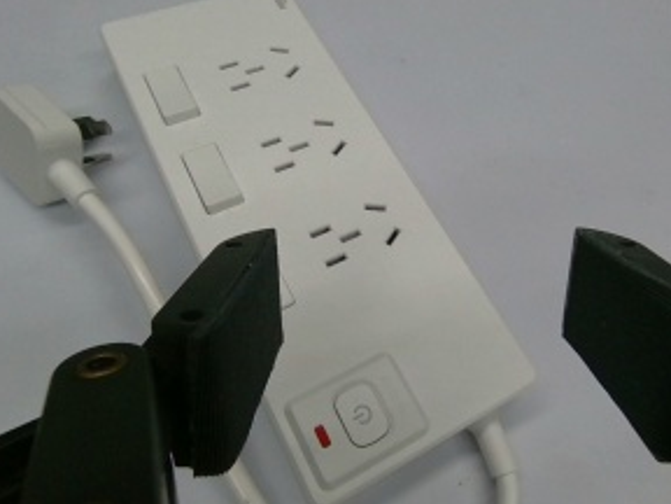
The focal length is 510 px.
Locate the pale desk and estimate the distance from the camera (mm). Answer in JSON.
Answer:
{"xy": [653, 122], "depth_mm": 248}

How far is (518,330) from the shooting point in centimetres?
19.7

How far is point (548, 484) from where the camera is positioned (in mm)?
172

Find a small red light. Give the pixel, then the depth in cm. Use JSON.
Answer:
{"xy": [322, 435], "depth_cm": 15.3}

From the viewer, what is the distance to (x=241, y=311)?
0.09 meters

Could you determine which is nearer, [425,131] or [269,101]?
[269,101]

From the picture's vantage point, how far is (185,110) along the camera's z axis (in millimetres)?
206

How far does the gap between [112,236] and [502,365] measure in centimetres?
14.1

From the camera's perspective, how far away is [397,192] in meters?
0.20

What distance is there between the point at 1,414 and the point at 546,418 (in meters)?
0.19

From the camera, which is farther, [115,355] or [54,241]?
[54,241]

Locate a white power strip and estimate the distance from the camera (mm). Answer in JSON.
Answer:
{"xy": [364, 262], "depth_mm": 182}

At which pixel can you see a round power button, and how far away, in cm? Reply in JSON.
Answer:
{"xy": [362, 414], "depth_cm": 15.6}

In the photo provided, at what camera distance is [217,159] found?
0.20 m

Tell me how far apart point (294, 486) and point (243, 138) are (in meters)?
0.13

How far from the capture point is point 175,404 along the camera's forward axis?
0.07 metres

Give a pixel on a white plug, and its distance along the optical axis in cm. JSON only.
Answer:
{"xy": [36, 141], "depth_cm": 18.7}

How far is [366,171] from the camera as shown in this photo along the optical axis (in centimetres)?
19.9

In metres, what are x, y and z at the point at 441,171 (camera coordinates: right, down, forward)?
(0.049, -0.037, 0.229)

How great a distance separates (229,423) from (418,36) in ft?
0.79

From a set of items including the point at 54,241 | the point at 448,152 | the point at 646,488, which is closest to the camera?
the point at 646,488

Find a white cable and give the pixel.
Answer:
(131, 255)

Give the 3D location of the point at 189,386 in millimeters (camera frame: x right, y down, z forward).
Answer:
(-20, 19, 74)
